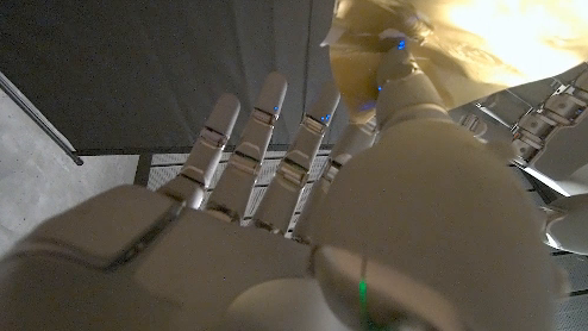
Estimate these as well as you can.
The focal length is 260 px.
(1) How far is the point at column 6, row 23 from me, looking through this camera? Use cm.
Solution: 55.3 centimetres
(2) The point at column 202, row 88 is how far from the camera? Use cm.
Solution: 72.9 centimetres
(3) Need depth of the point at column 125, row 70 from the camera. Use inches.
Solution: 26.2 inches
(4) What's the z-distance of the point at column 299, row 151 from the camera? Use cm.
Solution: 13.5 centimetres
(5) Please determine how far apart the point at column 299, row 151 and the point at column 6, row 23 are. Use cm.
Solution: 79.8 centimetres
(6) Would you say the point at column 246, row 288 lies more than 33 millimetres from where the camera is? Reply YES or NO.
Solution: YES
